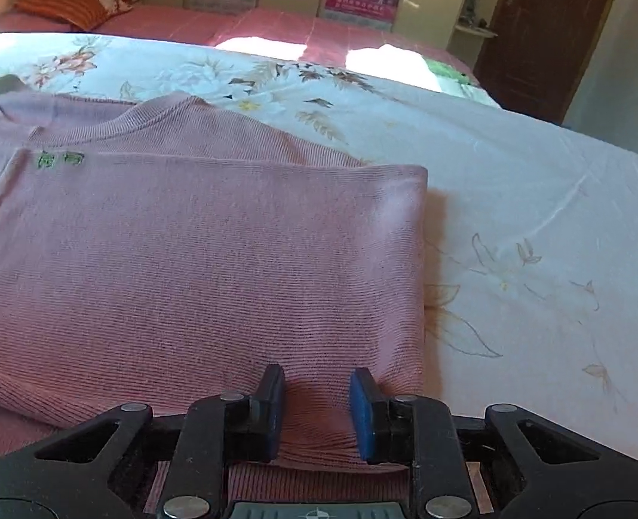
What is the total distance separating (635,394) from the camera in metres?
0.188

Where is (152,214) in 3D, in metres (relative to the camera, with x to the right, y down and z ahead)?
(-0.085, -0.023, 0.217)

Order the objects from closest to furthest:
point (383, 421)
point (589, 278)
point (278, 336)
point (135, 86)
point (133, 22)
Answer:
point (383, 421)
point (278, 336)
point (589, 278)
point (135, 86)
point (133, 22)

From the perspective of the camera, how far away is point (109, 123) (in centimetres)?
27.4

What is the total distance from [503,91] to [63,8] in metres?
2.798

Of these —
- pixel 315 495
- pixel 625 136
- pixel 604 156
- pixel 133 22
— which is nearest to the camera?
pixel 315 495

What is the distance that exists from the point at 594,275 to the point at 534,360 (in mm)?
108

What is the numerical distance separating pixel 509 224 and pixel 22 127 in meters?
0.349

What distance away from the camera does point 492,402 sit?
0.175 m

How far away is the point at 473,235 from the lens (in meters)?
0.260

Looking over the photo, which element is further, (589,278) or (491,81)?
(491,81)

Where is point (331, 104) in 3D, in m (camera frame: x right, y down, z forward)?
(0.010, -0.131, 0.363)

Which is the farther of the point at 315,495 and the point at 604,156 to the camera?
the point at 604,156

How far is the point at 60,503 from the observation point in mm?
51

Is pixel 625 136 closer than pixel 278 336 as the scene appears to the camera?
No

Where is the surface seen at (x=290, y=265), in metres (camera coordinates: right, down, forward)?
(-0.013, 0.003, 0.207)

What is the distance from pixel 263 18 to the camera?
158.6cm

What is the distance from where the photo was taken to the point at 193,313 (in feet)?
0.582

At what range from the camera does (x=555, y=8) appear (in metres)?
2.426

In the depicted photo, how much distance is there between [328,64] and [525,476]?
132.8 cm

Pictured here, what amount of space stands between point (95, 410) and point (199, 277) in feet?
0.251

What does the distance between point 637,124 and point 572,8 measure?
94.2cm

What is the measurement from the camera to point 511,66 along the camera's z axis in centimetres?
274.4
